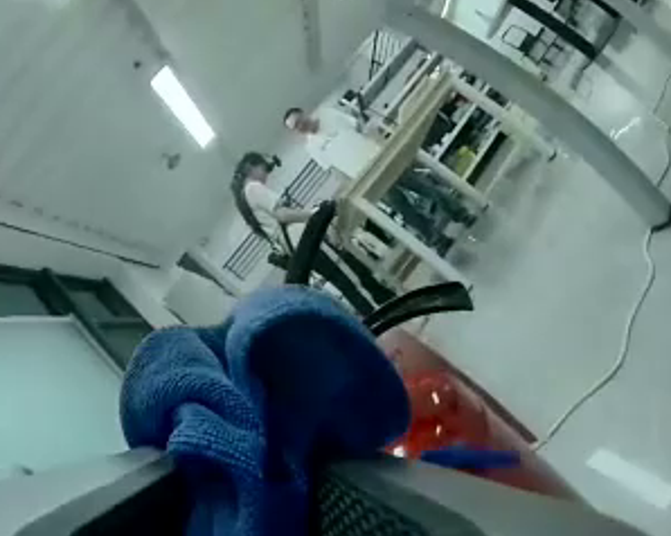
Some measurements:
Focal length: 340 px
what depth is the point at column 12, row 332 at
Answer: The range from the camera to the point at column 12, row 332 is 154.3 centimeters.
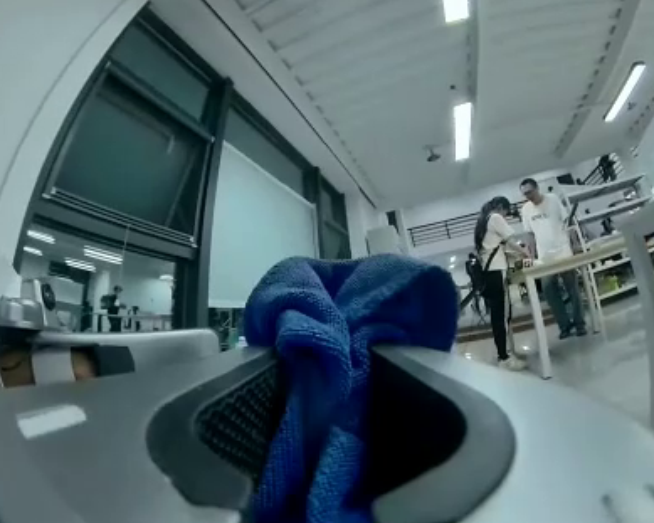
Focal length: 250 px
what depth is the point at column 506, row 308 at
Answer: The range from the camera to the point at column 506, row 308 is 179.6 centimeters.
